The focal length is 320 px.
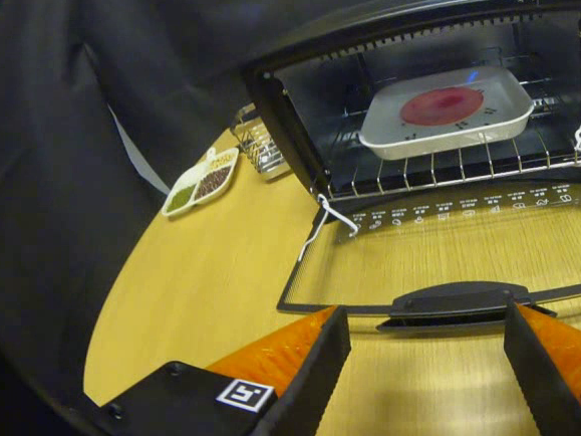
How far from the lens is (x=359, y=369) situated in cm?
18.6

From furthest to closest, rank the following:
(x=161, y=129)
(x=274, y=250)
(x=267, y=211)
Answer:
1. (x=161, y=129)
2. (x=267, y=211)
3. (x=274, y=250)

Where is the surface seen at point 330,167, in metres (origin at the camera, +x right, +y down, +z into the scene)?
(0.034, -0.049, 0.274)

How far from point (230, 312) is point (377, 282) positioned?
0.464ft

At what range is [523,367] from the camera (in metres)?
0.090

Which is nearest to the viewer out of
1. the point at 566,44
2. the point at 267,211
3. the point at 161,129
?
the point at 566,44

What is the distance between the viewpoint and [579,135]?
0.502 ft

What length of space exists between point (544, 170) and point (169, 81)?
0.875 m

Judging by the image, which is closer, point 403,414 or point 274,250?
point 403,414

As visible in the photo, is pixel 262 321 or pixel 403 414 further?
pixel 262 321

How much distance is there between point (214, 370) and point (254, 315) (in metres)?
0.165

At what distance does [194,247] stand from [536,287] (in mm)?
361

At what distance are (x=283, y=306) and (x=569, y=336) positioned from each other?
18.2cm

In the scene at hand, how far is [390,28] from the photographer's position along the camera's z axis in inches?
6.23

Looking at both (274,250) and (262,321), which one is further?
(274,250)

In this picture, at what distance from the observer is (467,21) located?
136mm

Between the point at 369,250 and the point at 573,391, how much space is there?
0.203 metres

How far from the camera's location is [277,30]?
1.966 feet

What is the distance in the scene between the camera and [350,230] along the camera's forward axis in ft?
0.917

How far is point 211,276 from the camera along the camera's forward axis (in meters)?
0.334

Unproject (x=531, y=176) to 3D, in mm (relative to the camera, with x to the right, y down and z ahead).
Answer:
(168, -32, 181)

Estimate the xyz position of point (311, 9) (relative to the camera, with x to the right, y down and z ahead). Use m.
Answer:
(-0.007, -0.480, 0.544)

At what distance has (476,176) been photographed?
0.197 meters
